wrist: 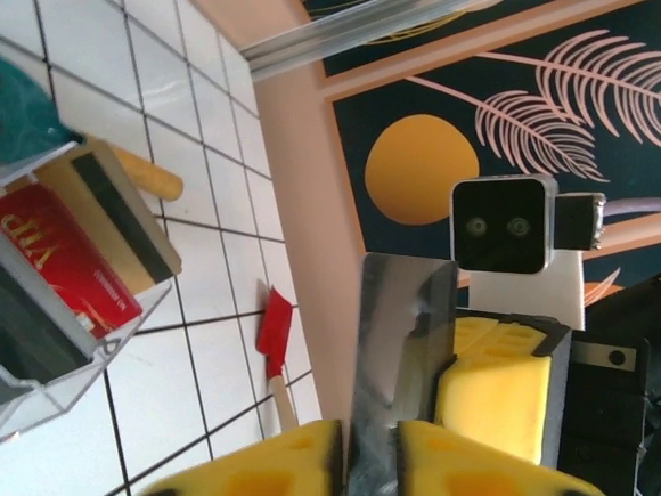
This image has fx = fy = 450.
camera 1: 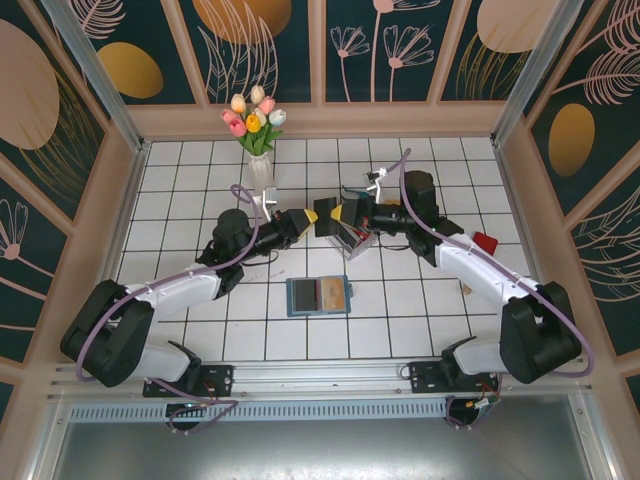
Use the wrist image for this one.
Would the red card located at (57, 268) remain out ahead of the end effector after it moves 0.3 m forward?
no
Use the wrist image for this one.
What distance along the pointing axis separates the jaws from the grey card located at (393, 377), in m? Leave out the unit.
0.009
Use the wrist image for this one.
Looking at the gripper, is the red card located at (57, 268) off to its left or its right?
left
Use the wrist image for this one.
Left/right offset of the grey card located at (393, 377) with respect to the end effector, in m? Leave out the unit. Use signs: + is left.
-0.005
